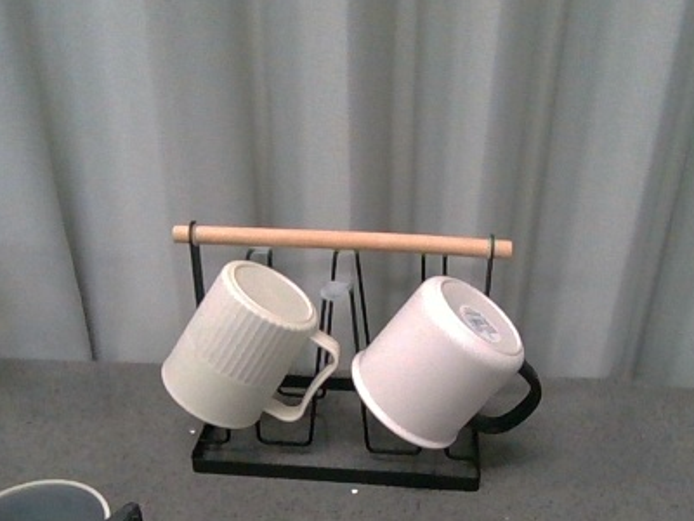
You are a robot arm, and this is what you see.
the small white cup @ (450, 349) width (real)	114 millimetres
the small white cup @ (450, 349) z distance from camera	442 millimetres
